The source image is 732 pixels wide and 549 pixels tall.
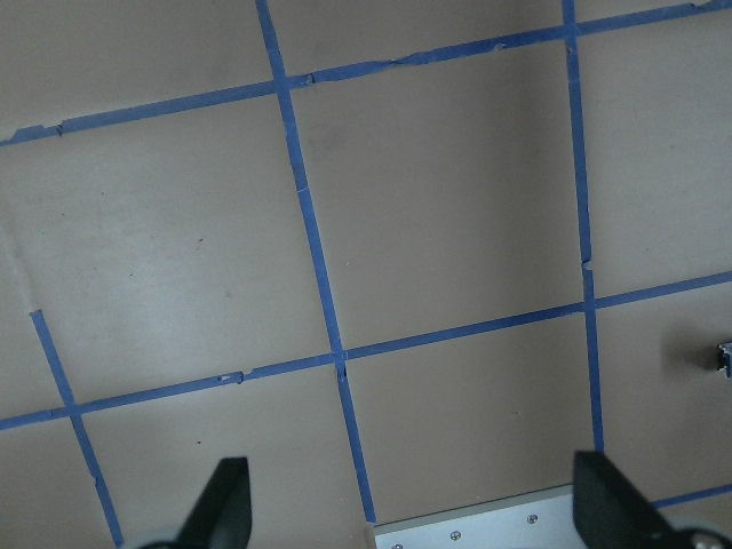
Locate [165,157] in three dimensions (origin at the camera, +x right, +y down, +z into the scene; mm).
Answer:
(-166, -96, 434)

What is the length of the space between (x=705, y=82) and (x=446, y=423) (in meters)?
0.380

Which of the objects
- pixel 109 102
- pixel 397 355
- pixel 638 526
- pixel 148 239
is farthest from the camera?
pixel 397 355

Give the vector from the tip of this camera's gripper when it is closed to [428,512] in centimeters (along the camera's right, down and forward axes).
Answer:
(5.0, 18.6, 38.4)

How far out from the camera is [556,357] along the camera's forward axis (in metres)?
0.508

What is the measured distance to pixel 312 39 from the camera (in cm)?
41.9

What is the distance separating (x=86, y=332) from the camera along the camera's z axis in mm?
466

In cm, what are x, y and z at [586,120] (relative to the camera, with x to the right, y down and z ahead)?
(18.5, -13.1, 45.2)

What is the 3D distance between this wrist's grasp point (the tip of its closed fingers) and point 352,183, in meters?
0.321

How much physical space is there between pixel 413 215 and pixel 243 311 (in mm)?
173

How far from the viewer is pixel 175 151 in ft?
1.420

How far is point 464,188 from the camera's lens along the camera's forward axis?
459 mm

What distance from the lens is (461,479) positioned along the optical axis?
21.13 inches

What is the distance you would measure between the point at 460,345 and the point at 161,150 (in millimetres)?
311

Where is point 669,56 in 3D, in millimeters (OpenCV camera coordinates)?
(252, -183, 443)

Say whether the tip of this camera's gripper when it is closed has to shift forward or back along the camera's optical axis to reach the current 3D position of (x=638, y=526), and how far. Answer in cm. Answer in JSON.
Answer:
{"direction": "back", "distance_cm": 5.0}

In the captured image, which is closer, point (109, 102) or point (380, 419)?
point (109, 102)

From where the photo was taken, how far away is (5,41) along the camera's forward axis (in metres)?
0.402

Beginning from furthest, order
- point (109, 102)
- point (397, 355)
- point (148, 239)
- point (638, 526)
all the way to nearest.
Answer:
point (397, 355), point (148, 239), point (109, 102), point (638, 526)

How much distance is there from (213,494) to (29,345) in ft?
1.413

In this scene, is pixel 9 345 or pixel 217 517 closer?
pixel 217 517

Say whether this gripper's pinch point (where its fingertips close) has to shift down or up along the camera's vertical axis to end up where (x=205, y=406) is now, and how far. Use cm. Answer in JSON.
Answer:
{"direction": "down", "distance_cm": 6.5}

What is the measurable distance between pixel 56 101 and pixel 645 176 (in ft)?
1.623

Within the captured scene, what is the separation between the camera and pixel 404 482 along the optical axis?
1.746 feet

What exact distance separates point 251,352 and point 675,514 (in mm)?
482

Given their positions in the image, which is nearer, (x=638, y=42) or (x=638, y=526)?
(x=638, y=526)

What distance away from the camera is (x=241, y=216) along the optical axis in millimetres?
451
